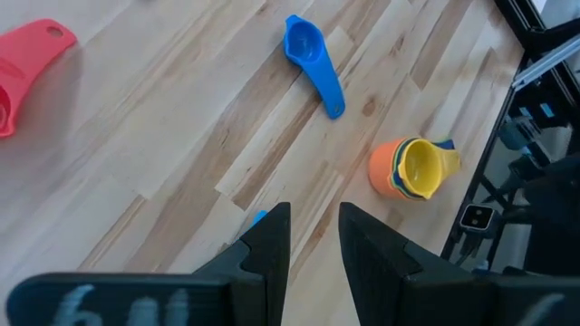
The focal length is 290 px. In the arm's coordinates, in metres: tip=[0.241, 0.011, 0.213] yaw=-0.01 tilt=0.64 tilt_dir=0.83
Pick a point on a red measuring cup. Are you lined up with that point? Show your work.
Red measuring cup: pixel (33, 44)
Spot straight below the gripper: (206, 204)
Gap right in the picture ≈ -0.149 m
Gap up in the picture ≈ 0.134 m
Picture right, in the arm's axes = (cos(yaw), sin(yaw)) = (cos(-0.01), sin(-0.01)) = (1.000, -0.010)
Picture up, in the arm's axes = (-sin(yaw), cos(yaw)) = (0.010, 1.000)
Move = gap right × picture right + gap up × picture up = -0.149 × (1.000, -0.010) + 0.134 × (0.010, 1.000) = (-0.148, 0.135) m
Target = tip + move = (0.241, 0.011) + (-0.148, 0.135) = (0.093, 0.146) m
Length of the move = √((-0.148)² + 0.135²) = 0.200 m
Lined up (within 0.02 m)? 0.200 ≥ 0.02, so no
